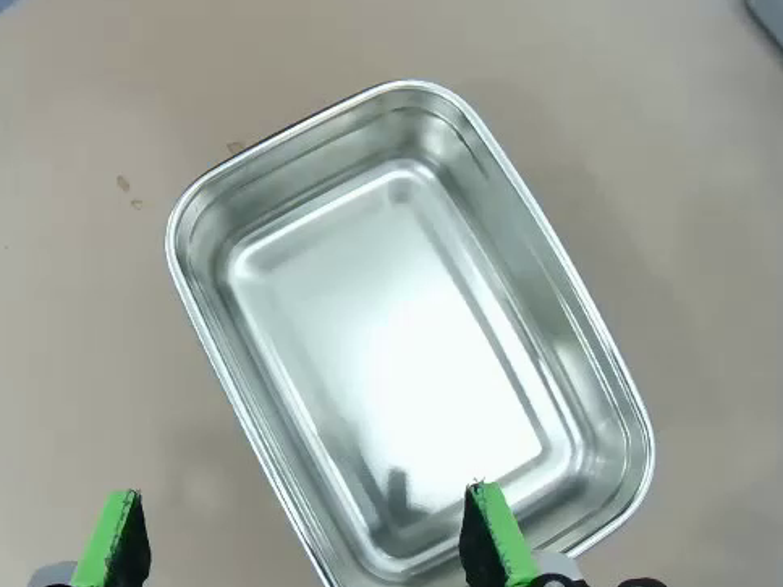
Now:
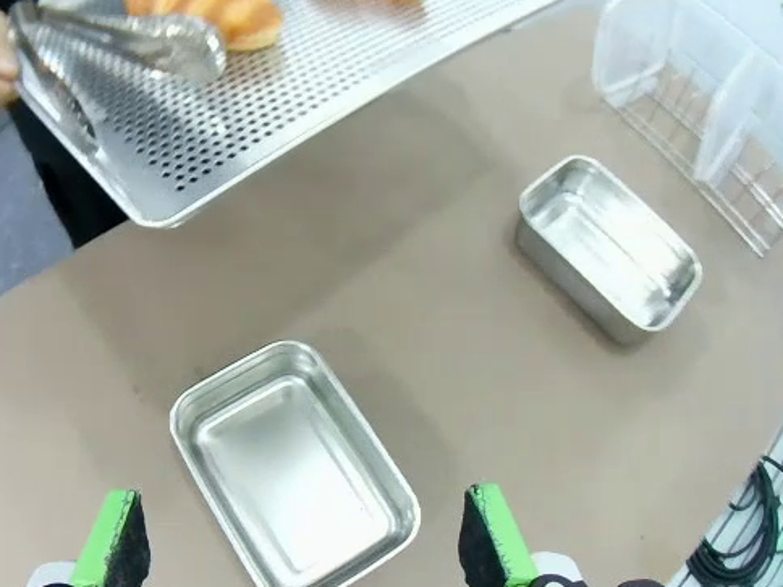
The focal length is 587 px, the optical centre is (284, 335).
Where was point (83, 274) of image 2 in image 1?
[55, 9]
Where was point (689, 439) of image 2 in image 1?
out of view
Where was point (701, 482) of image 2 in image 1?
out of view
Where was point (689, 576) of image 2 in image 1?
out of view
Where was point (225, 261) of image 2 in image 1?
out of view
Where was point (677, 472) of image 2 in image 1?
out of view
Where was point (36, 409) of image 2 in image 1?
out of view
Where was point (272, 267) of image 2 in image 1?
out of view
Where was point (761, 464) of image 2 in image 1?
out of view
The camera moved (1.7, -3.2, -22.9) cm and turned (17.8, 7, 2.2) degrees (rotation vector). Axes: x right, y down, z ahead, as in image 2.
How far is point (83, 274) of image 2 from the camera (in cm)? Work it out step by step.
Same point in image 1: (55, 9)
Lens distortion: too large to triangulate
Estimated depth ≈ 54.9 cm
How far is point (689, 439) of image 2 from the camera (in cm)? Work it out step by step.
Same point in image 1: out of view, so can't triangulate
Estimated depth ≈ 45.6 cm
